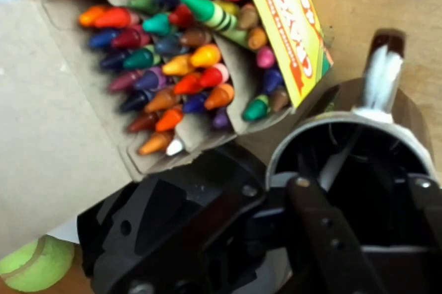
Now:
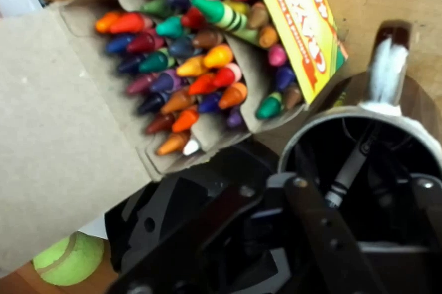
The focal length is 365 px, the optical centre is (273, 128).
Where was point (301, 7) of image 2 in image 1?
[289, 11]
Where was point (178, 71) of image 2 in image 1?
[164, 69]
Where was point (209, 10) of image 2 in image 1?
[199, 8]
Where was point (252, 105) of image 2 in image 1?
[238, 106]
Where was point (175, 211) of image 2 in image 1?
[153, 215]
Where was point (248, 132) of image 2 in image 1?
[234, 133]
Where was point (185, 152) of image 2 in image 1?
[169, 152]
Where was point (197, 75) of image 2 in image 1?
[183, 74]
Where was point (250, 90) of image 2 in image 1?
[237, 91]
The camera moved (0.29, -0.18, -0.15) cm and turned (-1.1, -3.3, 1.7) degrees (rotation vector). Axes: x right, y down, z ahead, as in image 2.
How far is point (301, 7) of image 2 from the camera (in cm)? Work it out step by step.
Match in image 1: (289, 11)
Lens distortion: small
Corrected for the turn = (289, 11) rotated by (1.1, 3.3, -1.7) degrees = (307, 2)
Disparity in x = 307 - 301 = 6 px, too small to triangulate
Depth ~ 17.3 cm
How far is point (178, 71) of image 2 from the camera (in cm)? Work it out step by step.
Match in image 1: (164, 69)
Lens distortion: small
Corrected for the turn = (164, 69) rotated by (1.1, 3.3, -1.7) degrees = (184, 66)
Disparity in x = 184 - 178 = 6 px, too small to triangulate
Depth ~ 14.0 cm
